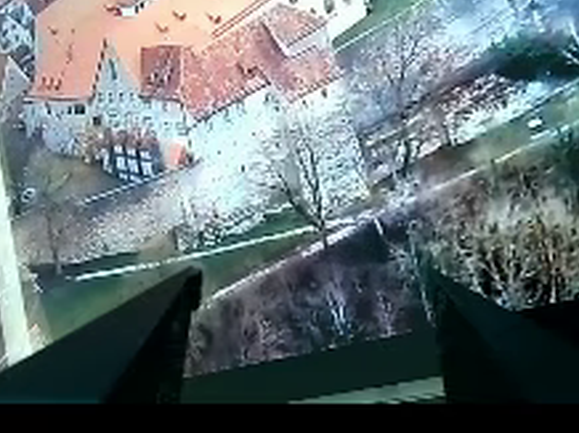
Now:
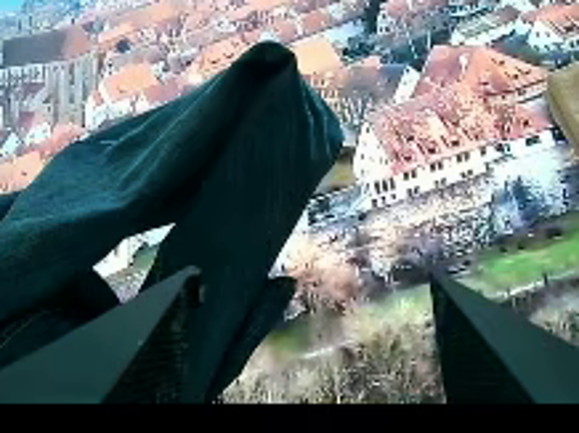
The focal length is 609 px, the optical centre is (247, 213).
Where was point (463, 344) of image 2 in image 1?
on the gripper
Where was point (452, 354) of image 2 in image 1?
on the gripper
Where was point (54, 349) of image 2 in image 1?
on the gripper
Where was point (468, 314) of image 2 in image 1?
on the gripper
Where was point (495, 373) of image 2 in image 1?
on the gripper
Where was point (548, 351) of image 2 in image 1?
on the gripper
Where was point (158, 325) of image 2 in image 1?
on the gripper
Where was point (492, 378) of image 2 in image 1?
on the gripper
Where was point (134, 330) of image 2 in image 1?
on the gripper
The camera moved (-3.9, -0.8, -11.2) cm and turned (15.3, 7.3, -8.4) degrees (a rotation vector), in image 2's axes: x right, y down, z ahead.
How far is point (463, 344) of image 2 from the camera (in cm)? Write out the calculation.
In image 1: it moves with the camera, so can't triangulate
Depth ≈ 13.6 cm
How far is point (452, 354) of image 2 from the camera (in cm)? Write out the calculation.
In image 1: it moves with the camera, so can't triangulate
Depth ≈ 14.5 cm
